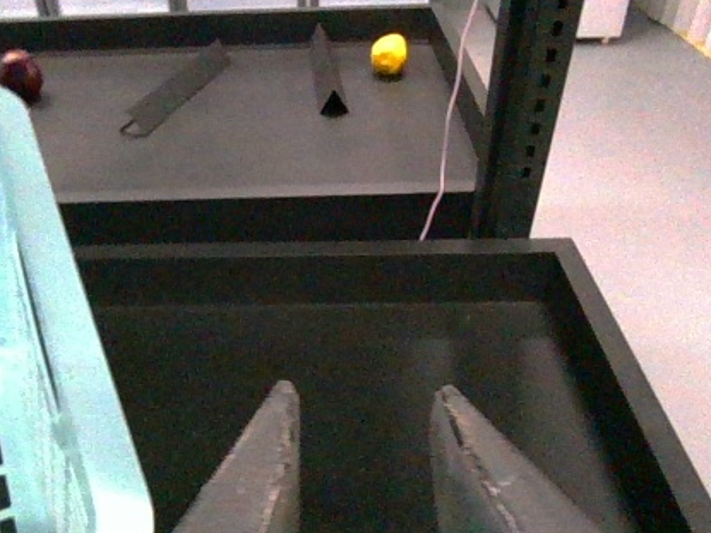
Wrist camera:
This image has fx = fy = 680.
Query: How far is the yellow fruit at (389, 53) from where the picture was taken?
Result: The depth is 125.4 cm.
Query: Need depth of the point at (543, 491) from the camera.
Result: Estimated at 7.7 cm.
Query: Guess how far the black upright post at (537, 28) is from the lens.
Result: Close to 63.3 cm.
